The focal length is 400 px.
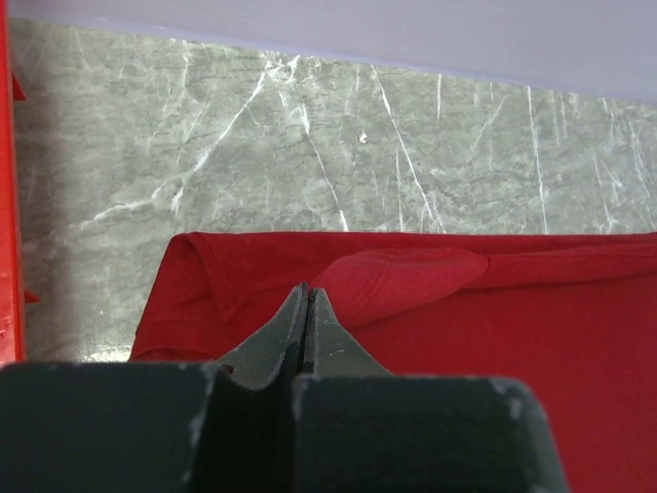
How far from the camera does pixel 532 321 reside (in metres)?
0.405

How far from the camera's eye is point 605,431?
39.5 centimetres

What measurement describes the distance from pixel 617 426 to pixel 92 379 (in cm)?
51.2

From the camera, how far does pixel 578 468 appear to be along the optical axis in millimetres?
372

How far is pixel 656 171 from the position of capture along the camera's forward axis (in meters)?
0.596

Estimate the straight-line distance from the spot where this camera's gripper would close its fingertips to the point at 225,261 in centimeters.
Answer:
16.1

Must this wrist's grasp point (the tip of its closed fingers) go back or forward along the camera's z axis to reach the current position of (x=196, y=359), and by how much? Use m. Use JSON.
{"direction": "forward", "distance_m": 0.119}

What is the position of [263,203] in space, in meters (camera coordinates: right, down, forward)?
(-0.054, -0.038, 0.338)

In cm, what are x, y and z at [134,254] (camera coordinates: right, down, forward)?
(-13.9, 0.4, 28.9)

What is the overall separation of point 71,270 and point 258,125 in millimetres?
189

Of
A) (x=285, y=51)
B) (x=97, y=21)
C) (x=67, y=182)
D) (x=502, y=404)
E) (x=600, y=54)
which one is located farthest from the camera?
(x=600, y=54)

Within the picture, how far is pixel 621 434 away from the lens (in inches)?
15.76

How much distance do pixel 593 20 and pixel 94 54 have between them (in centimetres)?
50.1

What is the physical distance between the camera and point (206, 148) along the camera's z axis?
0.333 m

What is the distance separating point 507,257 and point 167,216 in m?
0.312

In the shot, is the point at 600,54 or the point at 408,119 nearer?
the point at 408,119

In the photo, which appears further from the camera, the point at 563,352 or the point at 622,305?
the point at 622,305

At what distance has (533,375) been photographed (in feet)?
1.265

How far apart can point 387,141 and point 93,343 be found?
313mm

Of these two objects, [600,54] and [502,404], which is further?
[600,54]

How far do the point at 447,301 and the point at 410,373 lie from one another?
0.079 meters

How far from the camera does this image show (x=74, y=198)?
0.284 meters

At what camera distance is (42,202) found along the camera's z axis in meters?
0.275

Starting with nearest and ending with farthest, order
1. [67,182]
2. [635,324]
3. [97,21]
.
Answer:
[67,182], [97,21], [635,324]

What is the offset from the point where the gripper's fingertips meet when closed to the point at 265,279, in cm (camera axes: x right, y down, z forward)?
(-4.1, 0.6, 15.6)

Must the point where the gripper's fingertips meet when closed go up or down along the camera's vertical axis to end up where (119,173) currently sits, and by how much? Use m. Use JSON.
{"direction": "up", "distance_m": 0.075}

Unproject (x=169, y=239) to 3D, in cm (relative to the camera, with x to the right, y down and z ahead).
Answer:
(-11.8, -0.7, 30.1)
